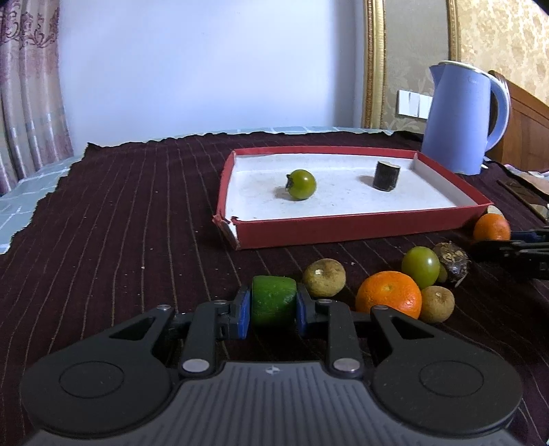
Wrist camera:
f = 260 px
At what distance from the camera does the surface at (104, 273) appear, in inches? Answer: Approximately 7.3 in.
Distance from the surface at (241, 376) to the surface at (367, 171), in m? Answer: That's roughly 0.372 m.
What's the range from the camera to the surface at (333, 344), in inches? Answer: It's 2.8 in away.
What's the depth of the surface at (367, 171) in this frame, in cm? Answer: About 37.1 cm from the camera.
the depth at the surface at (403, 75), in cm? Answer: I'd say 67.8 cm.
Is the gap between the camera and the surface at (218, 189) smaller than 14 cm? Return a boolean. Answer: False
